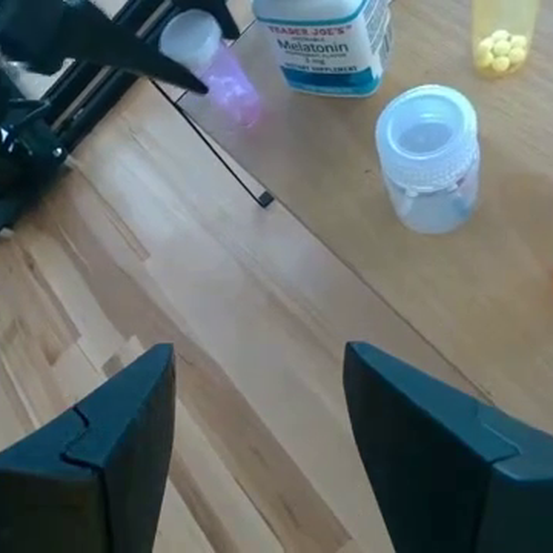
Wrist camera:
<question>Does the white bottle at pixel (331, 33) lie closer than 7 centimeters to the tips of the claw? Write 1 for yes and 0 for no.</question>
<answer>0</answer>
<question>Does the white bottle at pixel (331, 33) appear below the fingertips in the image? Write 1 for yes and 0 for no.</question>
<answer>0</answer>
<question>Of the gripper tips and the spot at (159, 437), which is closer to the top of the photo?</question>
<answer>the gripper tips</answer>
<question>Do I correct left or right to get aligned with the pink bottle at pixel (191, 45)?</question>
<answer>left</answer>
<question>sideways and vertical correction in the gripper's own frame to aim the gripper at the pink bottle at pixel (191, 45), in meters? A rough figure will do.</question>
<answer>0.02 meters to the left and 0.08 meters up</answer>
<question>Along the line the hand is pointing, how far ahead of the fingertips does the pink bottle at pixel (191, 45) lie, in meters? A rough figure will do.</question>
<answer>0.17 meters</answer>
